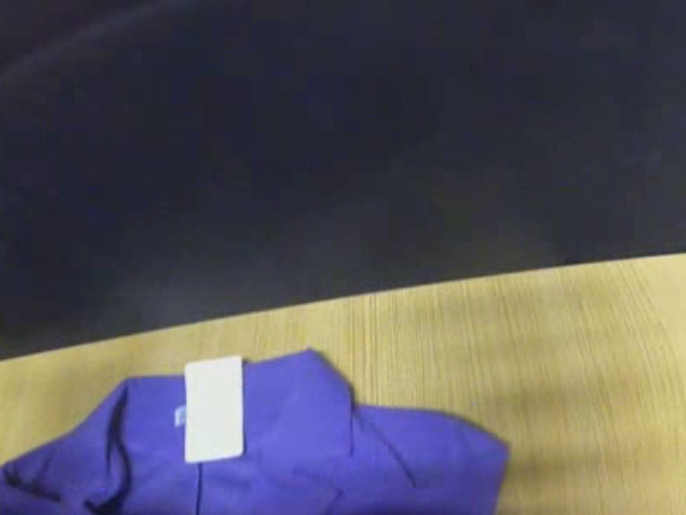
How far away does pixel column 115, row 144 sit from the point where this was shot, in cm?
About 26.6 centimeters.
Is pixel column 137, row 356 out past 100 centimeters from the camera? (yes/no)
no
I'm trying to tell which is farther from the camera, pixel column 28, row 149 or pixel column 652, row 320.
Pixel column 652, row 320 is further.
